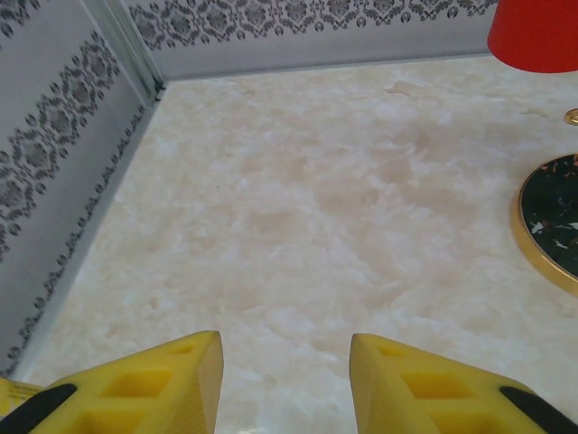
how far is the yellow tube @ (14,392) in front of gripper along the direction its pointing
0.111m.
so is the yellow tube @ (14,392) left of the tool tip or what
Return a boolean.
True
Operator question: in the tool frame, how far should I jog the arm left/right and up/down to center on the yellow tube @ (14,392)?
Left by 0.205m / down by 0.163m.
